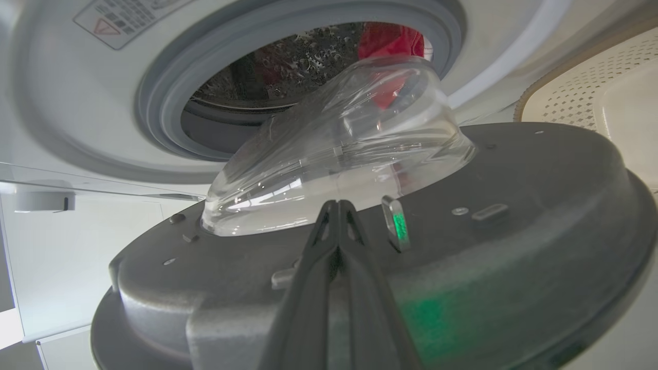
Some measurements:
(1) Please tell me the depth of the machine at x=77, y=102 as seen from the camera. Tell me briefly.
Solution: From the viewpoint of this photo, the machine at x=77, y=102 is 15.0 cm away.
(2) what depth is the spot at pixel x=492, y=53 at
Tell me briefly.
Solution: The camera sees the spot at pixel x=492, y=53 at a depth of 21.2 cm.
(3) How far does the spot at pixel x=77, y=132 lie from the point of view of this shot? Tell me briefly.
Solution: The depth of the spot at pixel x=77, y=132 is 17.7 cm.
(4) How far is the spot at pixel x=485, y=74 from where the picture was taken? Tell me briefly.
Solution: The spot at pixel x=485, y=74 appears at a camera distance of 25.1 cm.
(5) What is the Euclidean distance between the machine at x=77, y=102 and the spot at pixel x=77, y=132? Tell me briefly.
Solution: distance from the machine at x=77, y=102 to the spot at pixel x=77, y=132 is roughly 4.1 cm
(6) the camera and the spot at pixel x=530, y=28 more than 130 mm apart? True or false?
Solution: True
